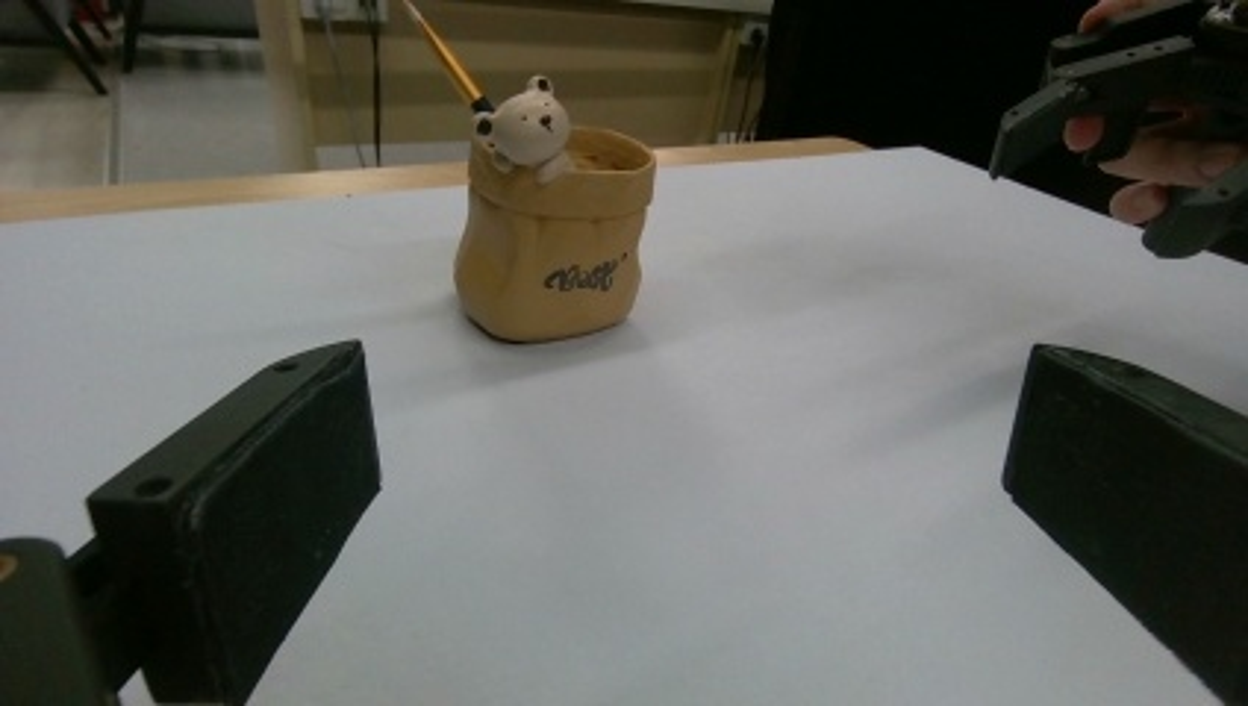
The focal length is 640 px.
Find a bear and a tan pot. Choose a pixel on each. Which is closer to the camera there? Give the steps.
Bear: pixel (522, 130), depth ≈ 22.4 cm
Tan pot: pixel (548, 263), depth ≈ 25.8 cm
Compare the depths: 22.4 < 25.8
Closer to the camera: bear
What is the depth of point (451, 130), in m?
1.594
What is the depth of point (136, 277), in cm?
28.4
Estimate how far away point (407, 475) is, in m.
0.208
